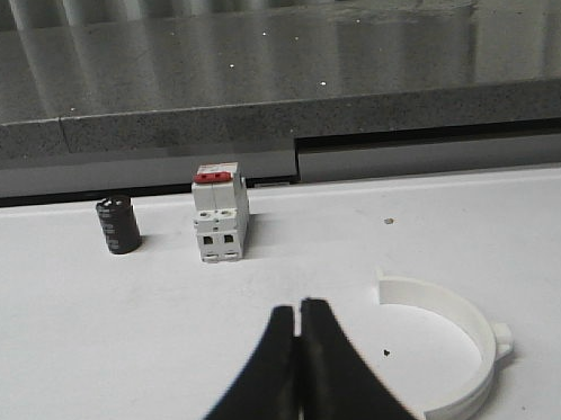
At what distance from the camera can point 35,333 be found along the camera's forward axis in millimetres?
422

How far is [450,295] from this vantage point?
1.227ft

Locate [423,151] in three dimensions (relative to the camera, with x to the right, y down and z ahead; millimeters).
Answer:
(147, -61, 569)

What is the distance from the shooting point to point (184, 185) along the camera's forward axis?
0.600 meters

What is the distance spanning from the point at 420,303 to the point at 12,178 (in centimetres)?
44.9

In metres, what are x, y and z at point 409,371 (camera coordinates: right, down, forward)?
(0.080, 0.100, 0.347)

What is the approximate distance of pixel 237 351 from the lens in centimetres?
37.9

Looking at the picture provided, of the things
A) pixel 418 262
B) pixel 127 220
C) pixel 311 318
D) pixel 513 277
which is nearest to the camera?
pixel 311 318

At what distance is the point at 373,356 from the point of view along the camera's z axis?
1.184 ft

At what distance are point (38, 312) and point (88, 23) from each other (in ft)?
2.491

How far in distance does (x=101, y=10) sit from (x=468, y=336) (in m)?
0.934

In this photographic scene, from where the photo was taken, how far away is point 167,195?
0.605m

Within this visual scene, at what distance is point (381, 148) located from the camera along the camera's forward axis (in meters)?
0.569

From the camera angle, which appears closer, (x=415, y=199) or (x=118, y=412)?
(x=118, y=412)

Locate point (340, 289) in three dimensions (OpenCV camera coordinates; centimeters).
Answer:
(4.6, 6.1, 42.5)

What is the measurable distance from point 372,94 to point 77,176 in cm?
32.1

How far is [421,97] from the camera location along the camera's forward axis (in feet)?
1.720

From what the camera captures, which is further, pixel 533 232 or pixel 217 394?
pixel 533 232

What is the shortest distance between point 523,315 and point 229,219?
0.759 ft

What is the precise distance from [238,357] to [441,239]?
0.667 feet

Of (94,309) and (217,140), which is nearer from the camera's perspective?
(94,309)

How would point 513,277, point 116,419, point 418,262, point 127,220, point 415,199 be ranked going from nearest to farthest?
point 116,419
point 513,277
point 418,262
point 127,220
point 415,199

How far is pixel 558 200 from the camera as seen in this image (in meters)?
0.502
